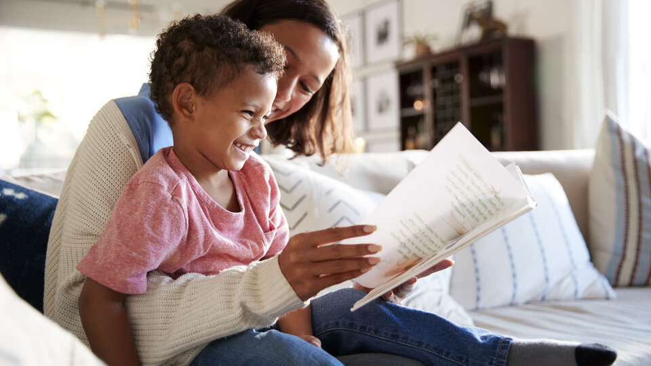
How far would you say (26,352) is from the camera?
0.39 m

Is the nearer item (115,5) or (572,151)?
(572,151)

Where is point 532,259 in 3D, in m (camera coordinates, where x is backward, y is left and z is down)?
(-1.67, -0.60, 0.22)

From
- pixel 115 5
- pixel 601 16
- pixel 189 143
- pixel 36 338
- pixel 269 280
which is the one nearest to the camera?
pixel 36 338

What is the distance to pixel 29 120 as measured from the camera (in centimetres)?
618

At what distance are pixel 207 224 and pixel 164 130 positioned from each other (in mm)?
299

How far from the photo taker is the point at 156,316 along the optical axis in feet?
2.62

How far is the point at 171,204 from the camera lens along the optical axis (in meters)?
0.82

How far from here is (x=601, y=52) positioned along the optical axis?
3633mm

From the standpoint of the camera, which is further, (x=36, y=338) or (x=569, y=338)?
(x=569, y=338)

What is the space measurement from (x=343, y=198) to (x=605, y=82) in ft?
9.08

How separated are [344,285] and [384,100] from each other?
166 inches

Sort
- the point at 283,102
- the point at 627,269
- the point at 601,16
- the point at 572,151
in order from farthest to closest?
the point at 601,16 > the point at 572,151 > the point at 627,269 > the point at 283,102

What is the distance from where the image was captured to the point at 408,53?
5230mm

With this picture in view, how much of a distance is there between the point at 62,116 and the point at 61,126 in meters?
0.11

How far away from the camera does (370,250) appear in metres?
0.69

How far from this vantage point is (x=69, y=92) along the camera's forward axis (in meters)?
6.33

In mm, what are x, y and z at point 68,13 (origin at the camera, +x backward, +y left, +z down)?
(-6266, 2767, -1824)

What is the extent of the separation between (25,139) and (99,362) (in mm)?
6455

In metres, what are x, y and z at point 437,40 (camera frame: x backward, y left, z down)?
(-4.93, -0.95, -1.21)

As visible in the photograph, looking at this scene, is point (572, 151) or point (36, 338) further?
point (572, 151)

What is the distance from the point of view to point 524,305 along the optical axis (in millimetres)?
1670

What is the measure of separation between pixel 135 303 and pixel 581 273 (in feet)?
4.54
